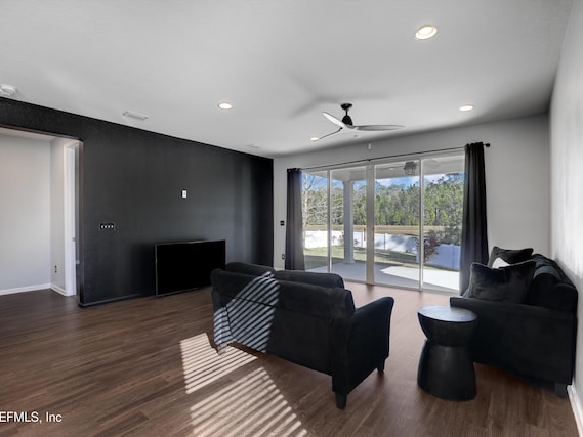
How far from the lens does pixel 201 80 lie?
3.23 meters

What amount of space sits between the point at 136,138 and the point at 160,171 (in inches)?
25.4

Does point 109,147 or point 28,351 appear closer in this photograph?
point 28,351

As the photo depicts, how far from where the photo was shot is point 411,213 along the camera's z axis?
18.7 ft

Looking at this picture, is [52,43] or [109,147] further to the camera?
[109,147]

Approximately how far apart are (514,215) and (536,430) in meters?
3.61

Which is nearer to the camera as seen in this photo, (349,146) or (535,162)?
(535,162)

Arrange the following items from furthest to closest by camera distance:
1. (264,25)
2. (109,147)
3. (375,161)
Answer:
(375,161), (109,147), (264,25)

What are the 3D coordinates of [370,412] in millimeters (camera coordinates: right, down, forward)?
(519, 1292, 2082)

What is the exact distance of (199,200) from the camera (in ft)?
19.7

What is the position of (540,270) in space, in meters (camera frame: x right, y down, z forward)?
(2.18, 0.46, 2.83)

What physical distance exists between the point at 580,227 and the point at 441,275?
3.54 metres

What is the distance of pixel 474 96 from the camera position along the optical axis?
3.86 m

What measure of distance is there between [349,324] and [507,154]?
14.1ft

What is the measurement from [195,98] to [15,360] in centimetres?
324

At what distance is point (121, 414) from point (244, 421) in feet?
2.69

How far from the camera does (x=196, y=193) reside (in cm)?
594

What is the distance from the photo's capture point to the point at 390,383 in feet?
8.13

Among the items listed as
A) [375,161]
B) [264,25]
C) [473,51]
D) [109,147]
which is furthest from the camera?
[375,161]

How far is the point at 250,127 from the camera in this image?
4.97 m

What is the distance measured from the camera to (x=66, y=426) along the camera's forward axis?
1.86 m

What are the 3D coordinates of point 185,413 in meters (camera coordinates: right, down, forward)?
(-0.70, 1.30, 2.02)

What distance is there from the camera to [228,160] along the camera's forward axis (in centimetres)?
661
